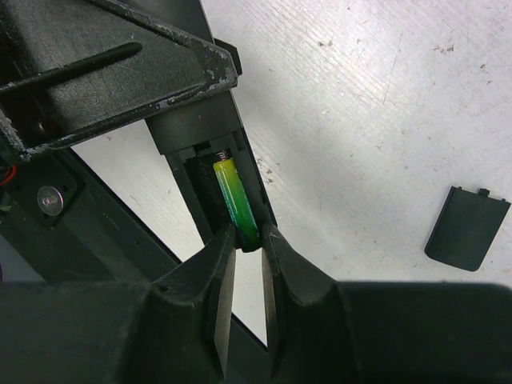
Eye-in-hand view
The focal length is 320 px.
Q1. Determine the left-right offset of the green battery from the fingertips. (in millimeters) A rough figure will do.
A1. 6 millimeters left.

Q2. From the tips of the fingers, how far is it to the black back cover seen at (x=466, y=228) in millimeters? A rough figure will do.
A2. Approximately 173 millimeters.

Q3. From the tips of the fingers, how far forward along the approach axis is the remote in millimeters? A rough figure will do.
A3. 22 millimeters from the fingertips.

